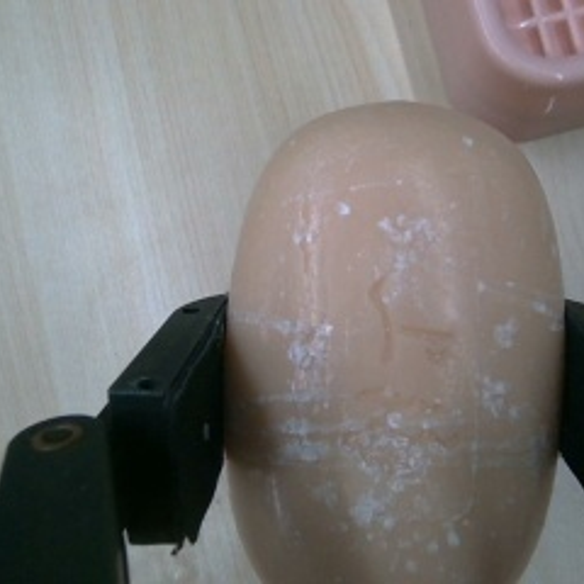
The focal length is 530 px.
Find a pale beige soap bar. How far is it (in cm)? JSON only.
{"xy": [395, 349], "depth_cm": 7.2}
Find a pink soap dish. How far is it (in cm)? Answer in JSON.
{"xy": [556, 66], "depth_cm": 13.0}
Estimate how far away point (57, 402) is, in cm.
15.8
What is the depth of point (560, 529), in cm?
15.2
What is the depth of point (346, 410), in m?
0.073
